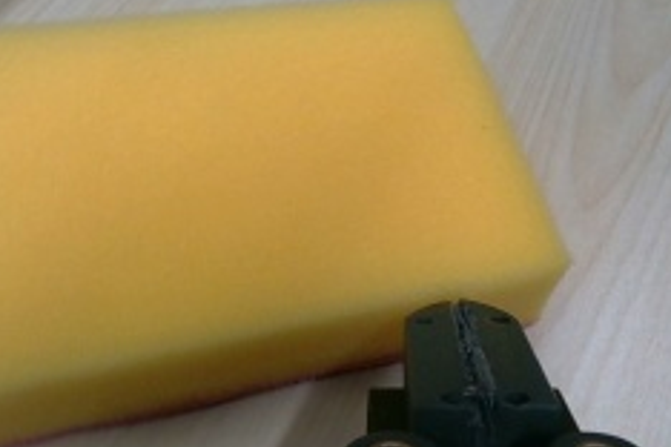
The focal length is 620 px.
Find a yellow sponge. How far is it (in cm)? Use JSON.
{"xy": [176, 199], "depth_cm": 10.4}
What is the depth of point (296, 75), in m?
0.118
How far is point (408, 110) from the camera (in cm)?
11.9
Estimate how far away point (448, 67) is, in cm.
12.5
